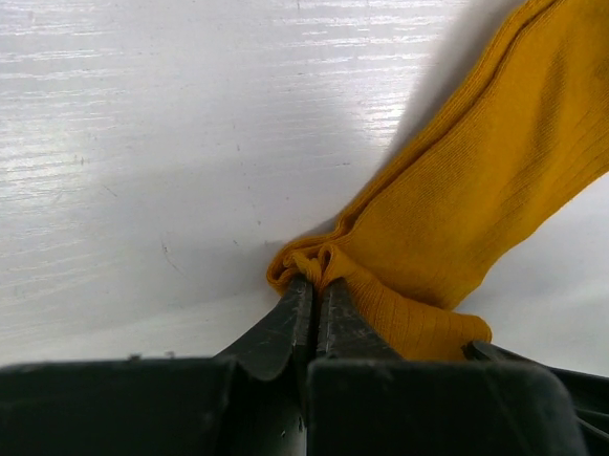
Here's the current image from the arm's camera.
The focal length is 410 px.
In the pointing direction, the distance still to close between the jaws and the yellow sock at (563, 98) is 47 millimetres.
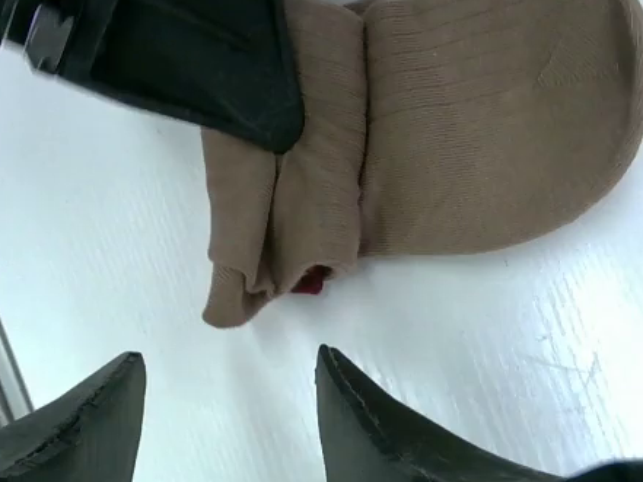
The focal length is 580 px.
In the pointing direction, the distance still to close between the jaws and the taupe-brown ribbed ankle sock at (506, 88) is 69 millimetres.
